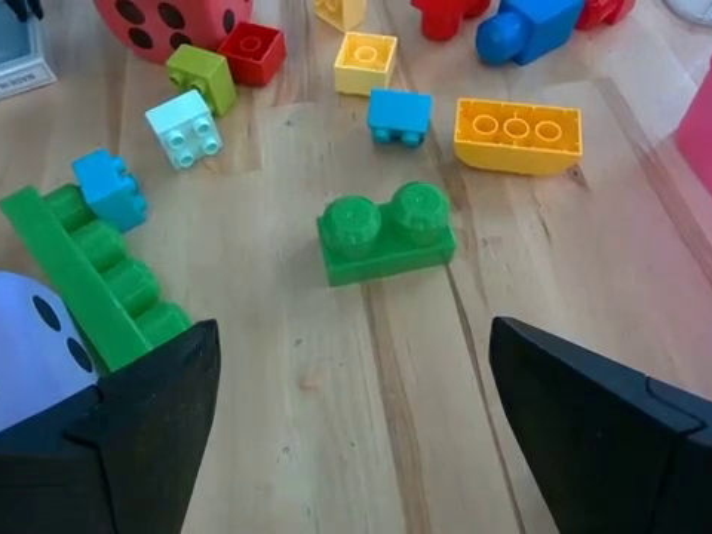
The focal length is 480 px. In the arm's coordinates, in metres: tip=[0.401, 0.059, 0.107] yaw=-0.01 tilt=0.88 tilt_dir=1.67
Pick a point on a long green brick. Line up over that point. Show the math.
Long green brick: pixel (94, 282)
Spot straight below the gripper: (382, 439)
Error right in the image ≈ -0.127 m
Error up in the image ≈ 0.065 m
Image right, in the arm's axes = (cos(yaw), sin(yaw)) = (cos(-0.01), sin(-0.01)) = (1.000, -0.010)
Image up, in the arm's axes = (-sin(yaw), cos(yaw)) = (0.010, 1.000)
Move = error right · image right + error up · image up = -0.127 · (1.000, -0.010) + 0.065 · (0.010, 1.000) = (-0.126, 0.066) m
New position = tip + move = (0.401, 0.059) + (-0.126, 0.066) = (0.275, 0.125) m
Distance to move = √((-0.126)² + 0.066²) = 0.142 m
Lined up already (within 0.02 m)? 0.142 ≥ 0.02, so no
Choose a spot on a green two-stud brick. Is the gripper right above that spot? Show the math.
Green two-stud brick: pixel (386, 233)
Spot straight below the gripper: (382, 439)
Error right in the image ≈ 0.007 m
Error up in the image ≈ 0.087 m
Image right, in the arm's axes = (cos(yaw), sin(yaw)) = (cos(-0.01), sin(-0.01)) = (1.000, -0.010)
Image up, in the arm's axes = (-sin(yaw), cos(yaw)) = (0.010, 1.000)
Move = error right · image right + error up · image up = 0.007 · (1.000, -0.010) + 0.087 · (0.010, 1.000) = (0.008, 0.087) m
New position = tip + move = (0.401, 0.059) + (0.008, 0.087) = (0.409, 0.146) m
Distance to move = √(0.008² + 0.087²) = 0.087 m
Lined up (within 0.02 m)? 0.087 ≥ 0.02, so no
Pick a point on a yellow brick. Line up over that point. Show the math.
Yellow brick: pixel (518, 134)
Spot straight below the gripper: (382, 439)
Error right in the image ≈ 0.081 m
Error up in the image ≈ 0.149 m
Image right, in the arm's axes = (cos(yaw), sin(yaw)) = (cos(-0.01), sin(-0.01)) = (1.000, -0.010)
Image up, in the arm's axes = (-sin(yaw), cos(yaw)) = (0.010, 1.000)
Move = error right · image right + error up · image up = 0.081 · (1.000, -0.010) + 0.149 · (0.010, 1.000) = (0.082, 0.148) m
New position = tip + move = (0.401, 0.059) + (0.082, 0.148) = (0.483, 0.207) m
Distance to move = √(0.082² + 0.148²) = 0.169 m
Lined up already (within 0.02 m)? 0.169 ≥ 0.02, so no
